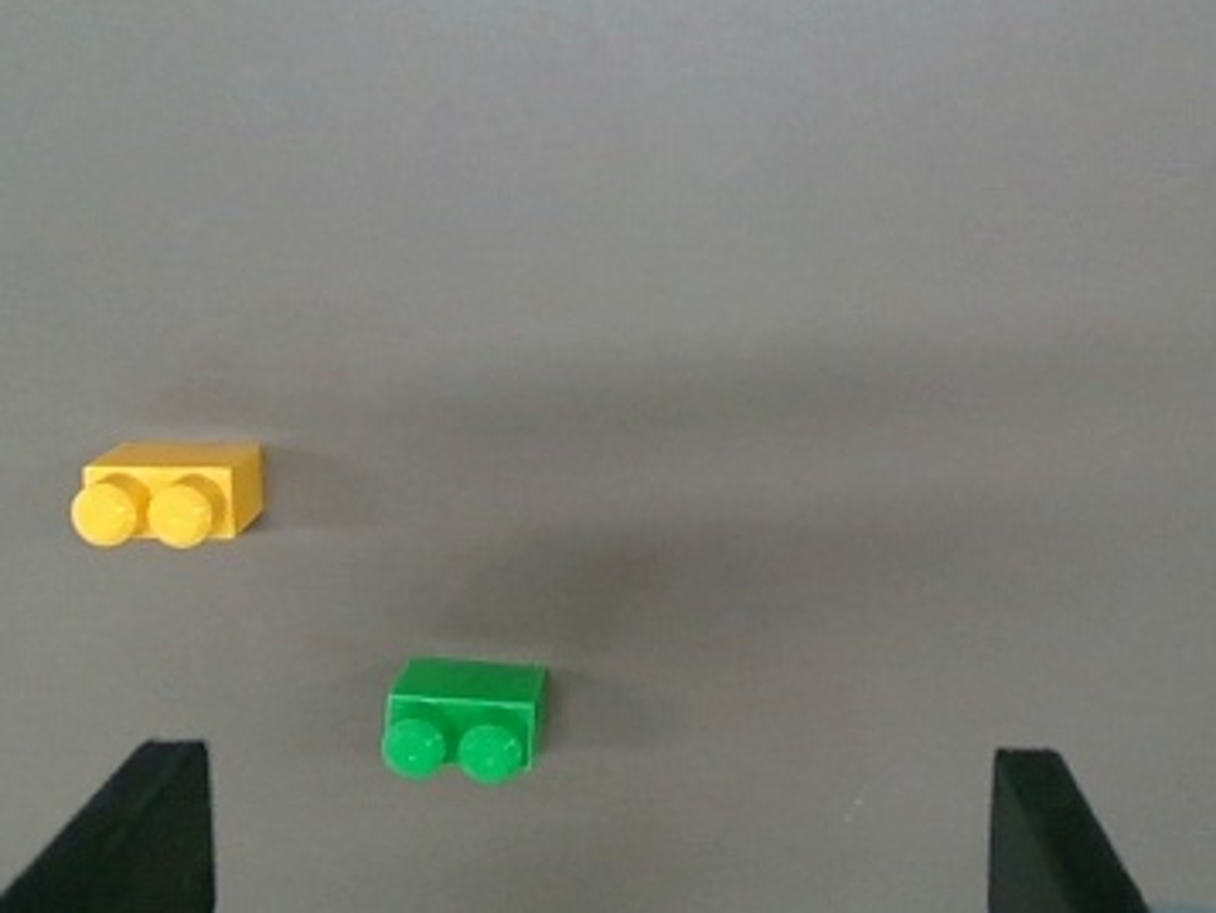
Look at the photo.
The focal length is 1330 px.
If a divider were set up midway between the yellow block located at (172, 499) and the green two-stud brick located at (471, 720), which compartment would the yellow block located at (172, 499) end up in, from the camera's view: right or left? left
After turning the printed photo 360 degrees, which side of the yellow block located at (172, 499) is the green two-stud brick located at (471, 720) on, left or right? right
